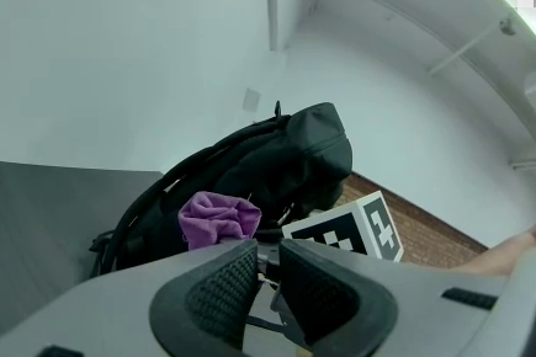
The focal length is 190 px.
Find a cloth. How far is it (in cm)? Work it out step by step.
Location: (217, 217)
Endpoints: (177, 224), (258, 208)
Size in pixels = sqrt((258 - 177)^2 + (224 - 208)^2) = 83 px
Actual size: about 10.6 cm
Distance from the camera = focal length * actual size / size in pixels = 190 * 10.6 / 83 = 24.3 cm
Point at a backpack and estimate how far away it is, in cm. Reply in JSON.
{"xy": [253, 168], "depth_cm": 26.1}
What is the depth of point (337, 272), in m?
0.066
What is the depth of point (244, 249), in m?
0.093
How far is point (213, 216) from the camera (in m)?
0.226
